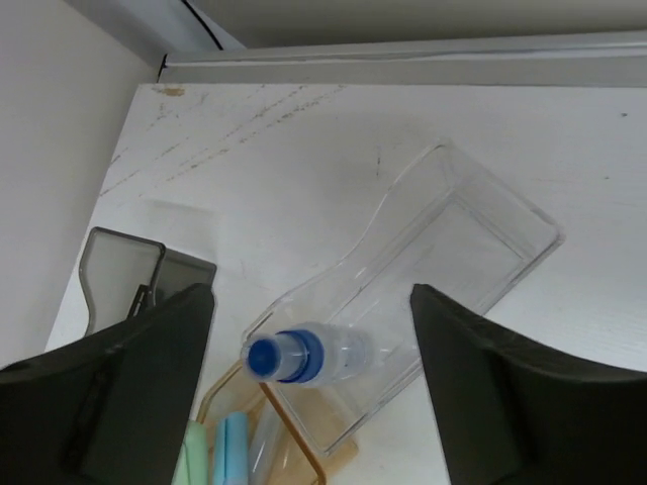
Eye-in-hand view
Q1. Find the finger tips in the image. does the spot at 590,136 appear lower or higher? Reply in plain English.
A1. The spot at 590,136 is higher in the image.

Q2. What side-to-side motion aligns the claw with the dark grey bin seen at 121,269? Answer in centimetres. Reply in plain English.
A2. Estimate: 16.2 centimeters to the left.

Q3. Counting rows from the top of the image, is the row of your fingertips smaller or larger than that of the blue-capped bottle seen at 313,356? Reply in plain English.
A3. The row number is smaller for the fingertips.

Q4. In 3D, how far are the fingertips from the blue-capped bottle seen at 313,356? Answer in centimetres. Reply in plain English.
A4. It measures 6.6 centimeters.

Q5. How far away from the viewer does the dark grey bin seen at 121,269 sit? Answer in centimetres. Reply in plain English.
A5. That's 32.4 centimeters.

